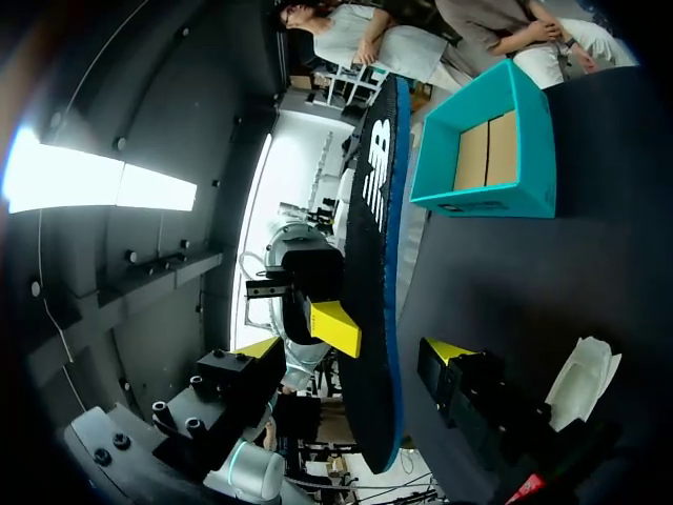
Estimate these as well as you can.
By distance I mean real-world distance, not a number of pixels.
Say how far point <305, 140> is from point <224, 153>. Round it. -> Roughly 6 ft.
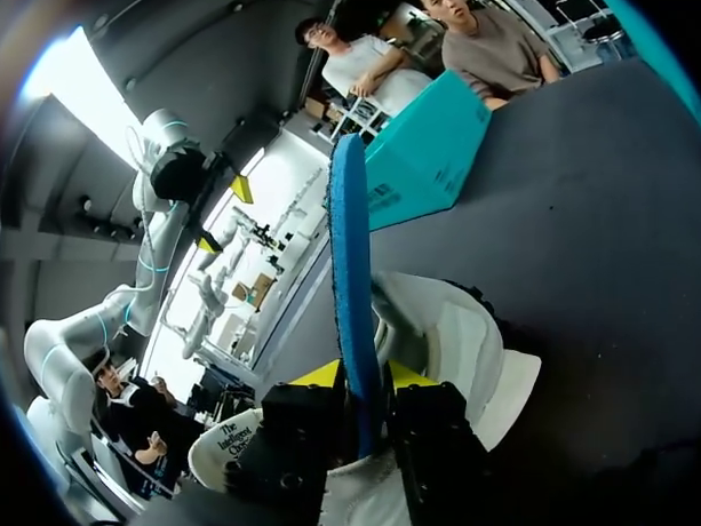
Say how far point <403, 241> is from point <371, 367>. Round it. -> Roughly 1 ft.
